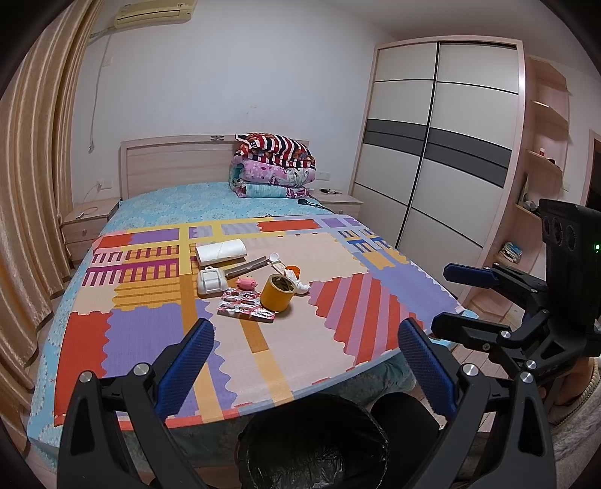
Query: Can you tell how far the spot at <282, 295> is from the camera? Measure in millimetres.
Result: 340 millimeters
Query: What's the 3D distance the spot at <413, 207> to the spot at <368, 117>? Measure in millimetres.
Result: 1176 millimeters
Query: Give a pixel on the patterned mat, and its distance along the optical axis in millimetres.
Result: <150, 339>, 258 millimeters
